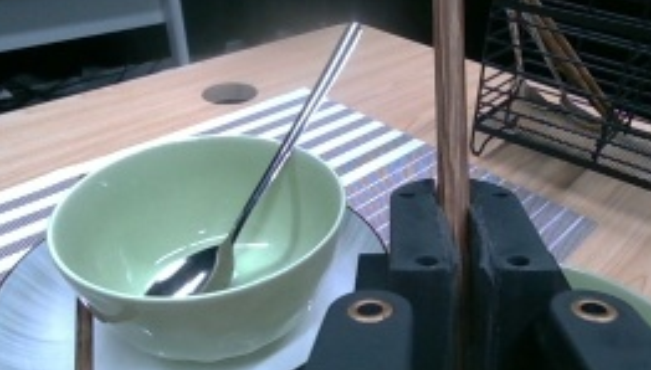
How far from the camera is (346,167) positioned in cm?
40.5

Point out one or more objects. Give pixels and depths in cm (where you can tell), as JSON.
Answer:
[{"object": "black wire rack", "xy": [637, 110]}, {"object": "metal spoon", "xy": [267, 180], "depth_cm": 28.0}, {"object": "pale green bowl", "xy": [177, 222], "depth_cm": 29.0}, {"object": "brown wooden chopstick", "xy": [446, 48]}, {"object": "white plate", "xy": [18, 333], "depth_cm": 25.1}]

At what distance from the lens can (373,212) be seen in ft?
1.178

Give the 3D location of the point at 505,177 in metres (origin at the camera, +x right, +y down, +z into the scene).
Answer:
(0.136, -0.006, 0.395)

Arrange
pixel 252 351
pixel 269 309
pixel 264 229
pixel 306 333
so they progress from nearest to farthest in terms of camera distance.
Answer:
pixel 269 309
pixel 252 351
pixel 306 333
pixel 264 229

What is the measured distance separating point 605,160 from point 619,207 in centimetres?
5.9

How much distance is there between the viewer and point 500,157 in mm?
419

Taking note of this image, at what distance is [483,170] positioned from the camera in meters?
0.403

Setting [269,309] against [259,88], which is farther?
[259,88]

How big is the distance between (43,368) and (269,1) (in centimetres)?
234.7

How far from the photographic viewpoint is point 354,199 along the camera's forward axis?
370mm

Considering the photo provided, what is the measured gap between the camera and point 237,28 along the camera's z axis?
238.6 cm

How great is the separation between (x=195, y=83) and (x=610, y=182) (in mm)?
381

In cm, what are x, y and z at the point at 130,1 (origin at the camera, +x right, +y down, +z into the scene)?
(-62.7, -60.0, 186.9)

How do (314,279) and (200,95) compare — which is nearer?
(314,279)

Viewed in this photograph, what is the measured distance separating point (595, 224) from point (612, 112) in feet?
0.296

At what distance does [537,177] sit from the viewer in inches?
15.48

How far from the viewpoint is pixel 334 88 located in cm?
52.7
